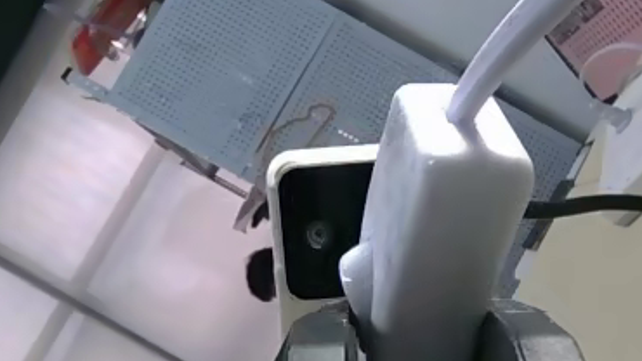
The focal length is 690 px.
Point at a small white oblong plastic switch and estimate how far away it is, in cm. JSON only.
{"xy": [450, 188], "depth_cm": 8.0}
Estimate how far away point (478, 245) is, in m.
0.08
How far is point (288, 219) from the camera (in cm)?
18.4
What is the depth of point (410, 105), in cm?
8.7
